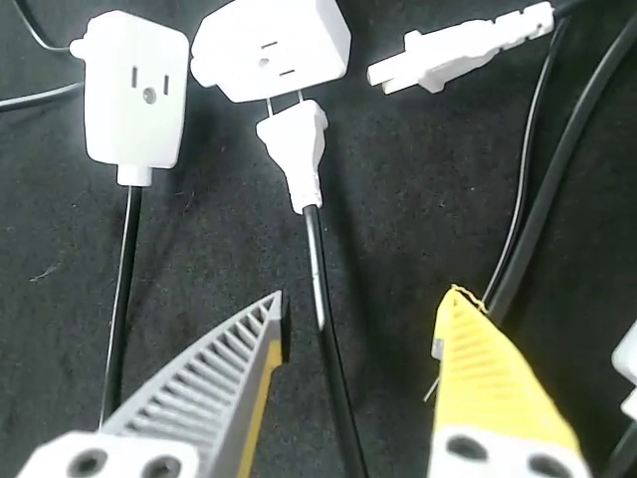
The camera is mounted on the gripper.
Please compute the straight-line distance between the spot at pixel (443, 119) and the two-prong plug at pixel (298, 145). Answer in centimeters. 5.0
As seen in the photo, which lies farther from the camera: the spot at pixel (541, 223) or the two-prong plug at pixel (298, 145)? two-prong plug at pixel (298, 145)
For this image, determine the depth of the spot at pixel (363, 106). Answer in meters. 0.165
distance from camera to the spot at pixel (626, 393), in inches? 4.8
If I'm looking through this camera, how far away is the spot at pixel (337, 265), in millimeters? 157
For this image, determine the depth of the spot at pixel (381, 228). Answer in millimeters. 154
